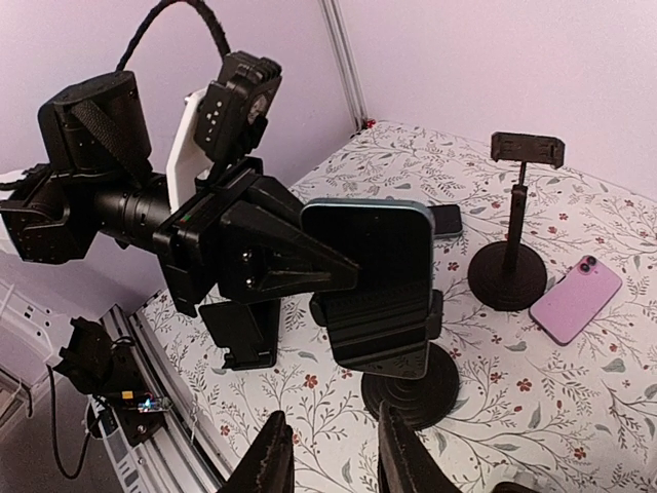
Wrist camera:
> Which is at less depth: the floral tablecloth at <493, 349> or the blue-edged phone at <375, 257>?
the blue-edged phone
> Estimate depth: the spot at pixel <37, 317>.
32.0 cm
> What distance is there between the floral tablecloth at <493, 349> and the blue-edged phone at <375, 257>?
27.7 cm
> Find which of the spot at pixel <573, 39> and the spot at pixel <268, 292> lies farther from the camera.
the spot at pixel <573, 39>
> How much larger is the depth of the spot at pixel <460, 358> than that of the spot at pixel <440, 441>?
6.1 cm
